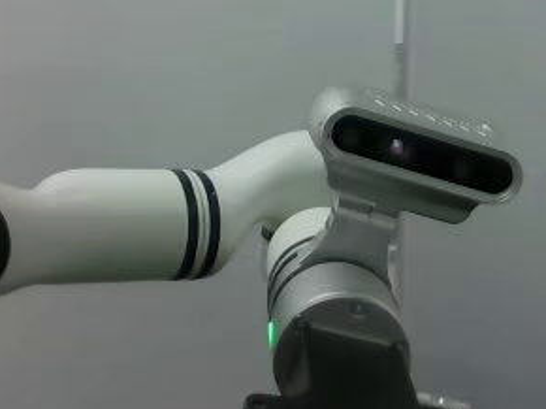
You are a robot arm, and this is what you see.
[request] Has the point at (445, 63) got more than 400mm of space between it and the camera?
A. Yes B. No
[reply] A
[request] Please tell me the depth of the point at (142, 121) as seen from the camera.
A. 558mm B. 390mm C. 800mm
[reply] C
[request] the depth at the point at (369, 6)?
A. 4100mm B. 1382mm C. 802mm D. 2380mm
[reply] C
